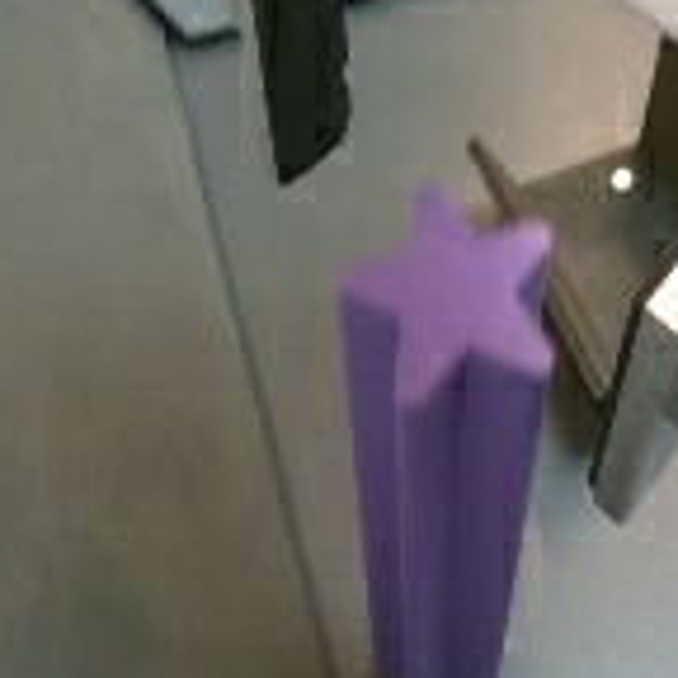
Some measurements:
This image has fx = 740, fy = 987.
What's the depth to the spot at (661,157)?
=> 0.359 metres
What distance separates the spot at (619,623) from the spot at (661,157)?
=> 0.188 metres
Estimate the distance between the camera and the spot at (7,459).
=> 0.217 metres
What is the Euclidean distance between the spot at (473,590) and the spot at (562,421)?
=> 0.134 metres
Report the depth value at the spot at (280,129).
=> 0.149 metres
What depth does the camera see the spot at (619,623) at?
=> 0.256 metres
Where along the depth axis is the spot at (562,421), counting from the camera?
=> 0.303 metres
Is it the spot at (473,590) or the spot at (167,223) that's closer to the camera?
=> the spot at (473,590)
